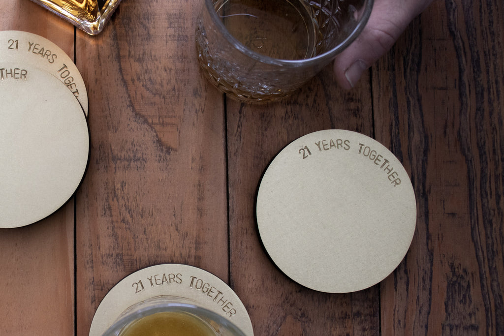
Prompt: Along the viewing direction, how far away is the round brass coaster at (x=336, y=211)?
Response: approximately 14.6 in

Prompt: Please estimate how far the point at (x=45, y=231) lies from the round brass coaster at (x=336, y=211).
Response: approximately 6.6 in

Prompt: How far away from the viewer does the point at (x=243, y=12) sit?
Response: approximately 14.3 in

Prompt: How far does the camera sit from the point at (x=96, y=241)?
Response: approximately 14.3 in

